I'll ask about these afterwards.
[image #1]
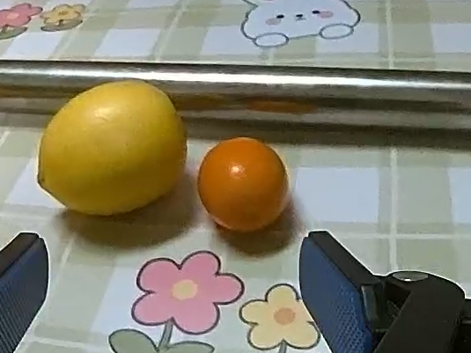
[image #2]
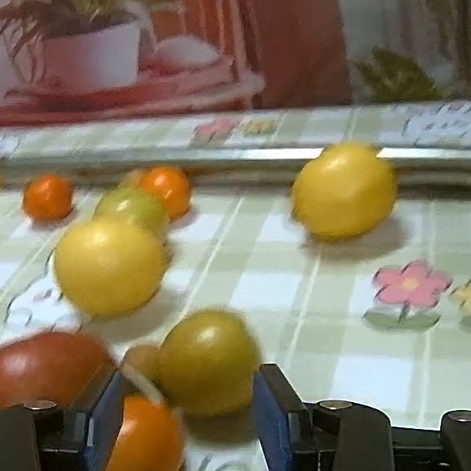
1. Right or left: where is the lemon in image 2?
right
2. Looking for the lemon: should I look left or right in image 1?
left
